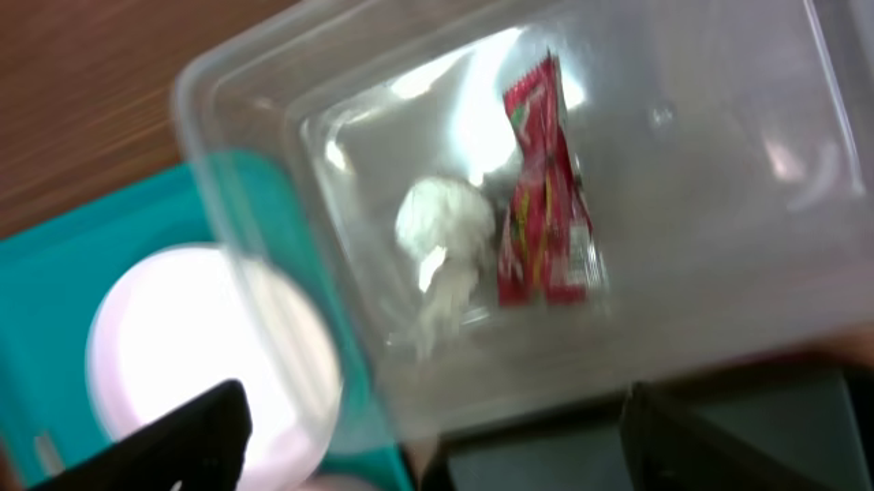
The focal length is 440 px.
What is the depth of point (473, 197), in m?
0.249
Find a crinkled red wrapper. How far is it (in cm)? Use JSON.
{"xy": [548, 222], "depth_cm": 23.6}
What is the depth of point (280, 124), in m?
0.271
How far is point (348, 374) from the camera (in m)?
0.294
